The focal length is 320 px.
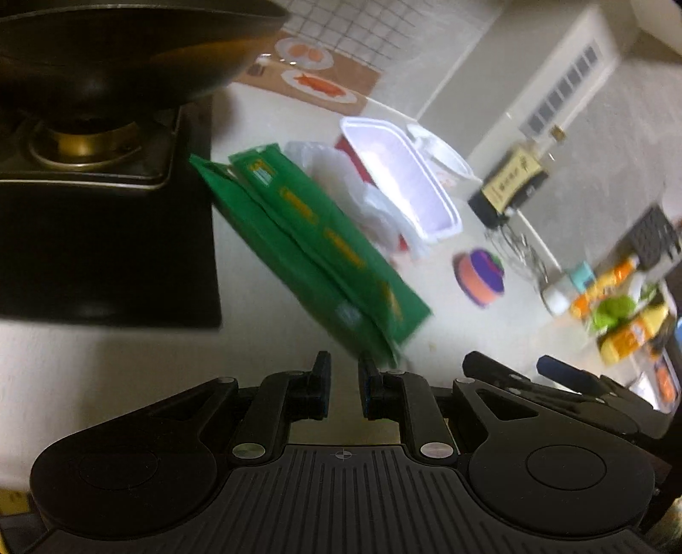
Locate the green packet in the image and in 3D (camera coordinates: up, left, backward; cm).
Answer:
(307, 251), at (2.6, 2.8, -25.9)

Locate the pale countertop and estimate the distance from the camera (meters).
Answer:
(107,366), 0.143 meters

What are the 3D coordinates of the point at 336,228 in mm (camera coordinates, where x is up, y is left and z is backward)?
(46, 5, -266)

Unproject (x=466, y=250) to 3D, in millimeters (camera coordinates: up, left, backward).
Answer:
(53, -201, -485)

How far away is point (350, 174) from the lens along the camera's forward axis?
0.267 meters

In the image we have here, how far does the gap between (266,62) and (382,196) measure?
0.414 metres

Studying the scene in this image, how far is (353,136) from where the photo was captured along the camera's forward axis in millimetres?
364

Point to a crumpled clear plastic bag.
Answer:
[367,200]

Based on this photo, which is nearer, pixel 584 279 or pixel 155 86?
pixel 155 86

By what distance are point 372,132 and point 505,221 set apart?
390 millimetres

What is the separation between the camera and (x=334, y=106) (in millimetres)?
582

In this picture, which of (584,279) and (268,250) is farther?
(584,279)

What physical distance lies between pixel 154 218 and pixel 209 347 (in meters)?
0.115

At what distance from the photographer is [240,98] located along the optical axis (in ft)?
1.446

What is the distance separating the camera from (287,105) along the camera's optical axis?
50.5 centimetres

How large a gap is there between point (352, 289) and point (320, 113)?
44.9 centimetres

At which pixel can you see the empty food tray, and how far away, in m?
(405, 179), 0.408 m

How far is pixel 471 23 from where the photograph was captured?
47.3 cm

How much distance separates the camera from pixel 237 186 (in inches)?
10.48

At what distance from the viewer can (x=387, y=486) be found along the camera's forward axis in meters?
0.050

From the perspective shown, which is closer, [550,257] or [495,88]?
[495,88]
